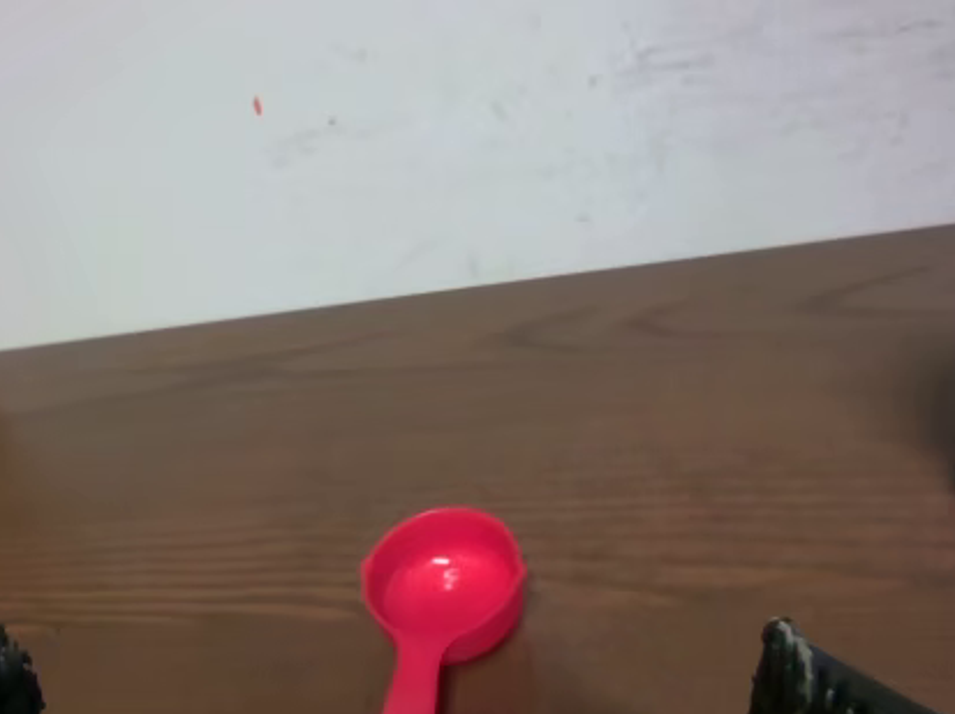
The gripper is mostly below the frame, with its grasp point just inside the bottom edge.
lateral correction for the scoop at (442, 569): right
gripper approach distance the scoop at (442, 569): 196 millimeters
